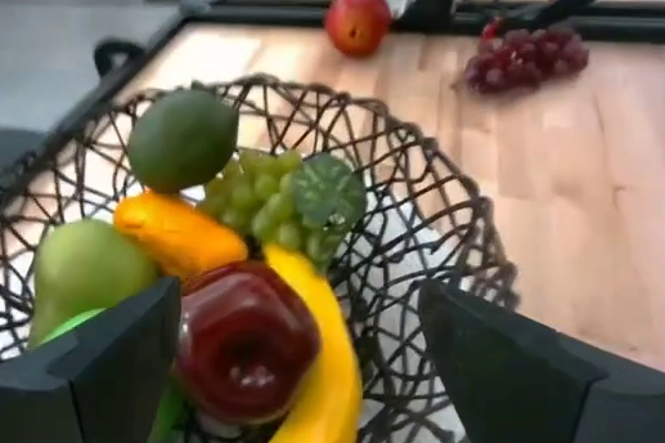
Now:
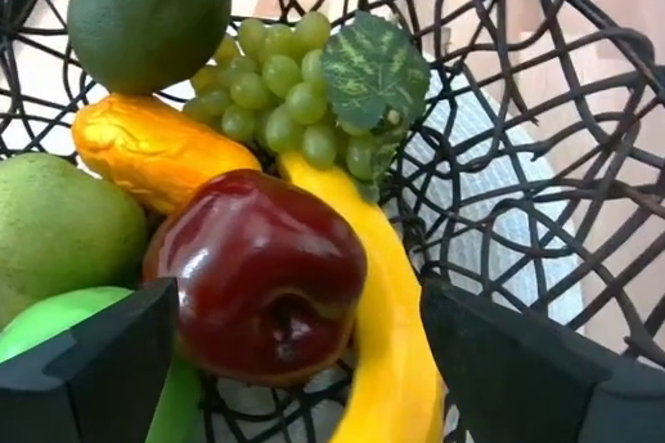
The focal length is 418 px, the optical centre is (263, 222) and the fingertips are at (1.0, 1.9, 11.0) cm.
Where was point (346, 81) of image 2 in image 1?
[307, 192]
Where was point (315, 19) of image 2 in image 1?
[292, 154]
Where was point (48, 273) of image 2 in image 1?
[84, 302]
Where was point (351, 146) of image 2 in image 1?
[310, 237]
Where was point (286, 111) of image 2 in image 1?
[267, 211]
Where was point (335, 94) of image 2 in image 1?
[299, 200]
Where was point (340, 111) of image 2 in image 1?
[302, 211]
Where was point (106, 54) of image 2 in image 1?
[150, 165]
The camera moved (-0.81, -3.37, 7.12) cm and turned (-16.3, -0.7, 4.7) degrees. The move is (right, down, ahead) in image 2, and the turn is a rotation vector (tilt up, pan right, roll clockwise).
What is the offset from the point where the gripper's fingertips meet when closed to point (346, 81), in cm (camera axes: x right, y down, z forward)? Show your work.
Match in image 1: (307, 192)
Lens distortion: small
Without the rotation = (307, 192) rotated by (16.3, 0.7, -4.7) degrees = (307, 62)
Disparity in x = 307 − 346 = -39 px
Pixels from centre = 307 − 263 = 44 px
Depth = (focal length × move right − pixels from centre × move ahead) ÷ disparity = (418 × (-0.81) − 44 × 7.12) ÷ (-39) = (-338.58 − 313.28) ÷ (-39) = -651.86 ÷ (-39) = 16.7 cm
Right of the camera = (x − centre x) × depth ÷ focal length = (346 − 263) × 16.7 ÷ 418 = 3.3 cm
Down from the camera = (y − centre y) × depth ÷ focal length = (81 − 222) × 16.7 ÷ 418 = -5.6 cm
Offset = (right, down, depth) − fingertips = (3.3, -5.6, 16.7) − (1.0, 1.9, 11.0) = (2.3, -7.5, 5.7) cm
Is that point where the fingertips would close? no
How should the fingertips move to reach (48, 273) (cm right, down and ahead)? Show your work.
Match in image 1: (84, 302)
Lens distortion: small
Without the rotation = (84, 302) rotated by (16.3, 0.7, -4.7) degrees = (95, 196)
Disparity in y = 196 − 273 = -77 px
Pixels from centre = 196 − 222 = -26 px
Depth = (focal length × move down − pixels from centre × move ahead) ÷ disparity = (418 × (-3.37) − (-26) × 7.12) ÷ (-77) = (-1408.66 − (-185.12)) ÷ (-77) = -1223.54 ÷ (-77) = 15.9 cm
Right of the camera = (x − centre x) × depth ÷ focal length = (48 − 263) × 15.9 ÷ 418 = -8.2 cm
Down from the camera = (y − centre y) × depth ÷ focal length = (273 − 222) × 15.9 ÷ 418 = 1.9 cm
Offset = (right, down, depth) − fingertips = (-8.2, 1.9, 15.9) − (1.0, 1.9, 11.0) = (-9.2, 0.0, 4.9) cm
Is that point where the fingertips would close? no
